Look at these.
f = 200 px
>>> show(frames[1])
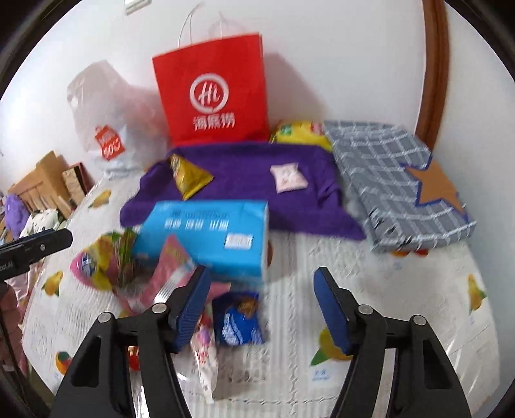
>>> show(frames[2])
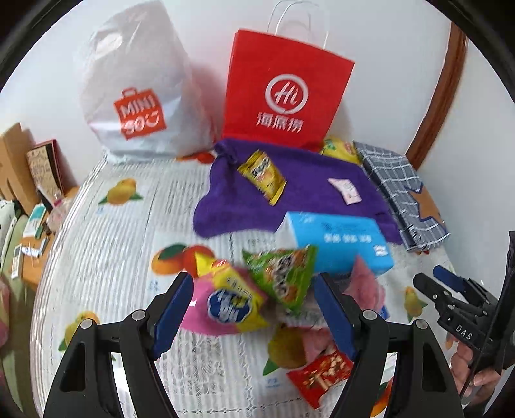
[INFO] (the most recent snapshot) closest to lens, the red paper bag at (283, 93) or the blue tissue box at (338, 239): blue tissue box
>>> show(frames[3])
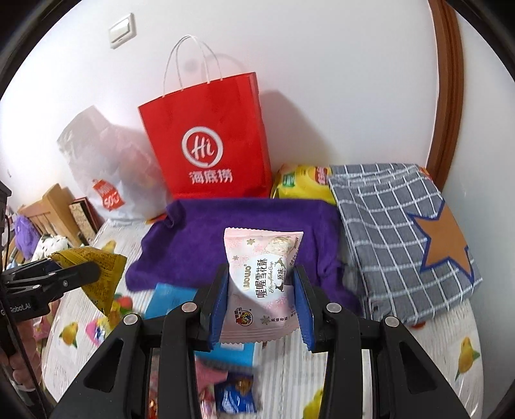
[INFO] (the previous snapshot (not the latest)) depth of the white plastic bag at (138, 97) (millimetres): 235
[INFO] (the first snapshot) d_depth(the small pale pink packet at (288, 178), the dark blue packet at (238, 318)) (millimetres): 152
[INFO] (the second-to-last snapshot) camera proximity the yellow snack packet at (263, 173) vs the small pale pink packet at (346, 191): yellow snack packet
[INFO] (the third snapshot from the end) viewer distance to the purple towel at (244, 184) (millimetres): 347
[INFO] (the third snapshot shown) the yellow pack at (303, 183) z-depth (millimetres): 399
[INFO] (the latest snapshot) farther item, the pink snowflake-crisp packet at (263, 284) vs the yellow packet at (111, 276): yellow packet
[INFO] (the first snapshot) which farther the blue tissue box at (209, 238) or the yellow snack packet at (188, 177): yellow snack packet
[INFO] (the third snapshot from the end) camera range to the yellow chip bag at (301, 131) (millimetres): 410
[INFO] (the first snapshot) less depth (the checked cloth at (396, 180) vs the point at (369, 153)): checked cloth at (396, 180)
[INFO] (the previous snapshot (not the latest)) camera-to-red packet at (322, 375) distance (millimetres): 143
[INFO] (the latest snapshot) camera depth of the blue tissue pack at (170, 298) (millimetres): 223
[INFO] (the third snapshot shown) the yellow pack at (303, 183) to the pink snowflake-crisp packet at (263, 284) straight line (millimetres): 329
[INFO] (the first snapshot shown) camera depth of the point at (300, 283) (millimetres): 216
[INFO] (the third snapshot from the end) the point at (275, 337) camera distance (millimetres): 174
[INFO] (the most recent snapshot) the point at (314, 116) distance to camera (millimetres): 389
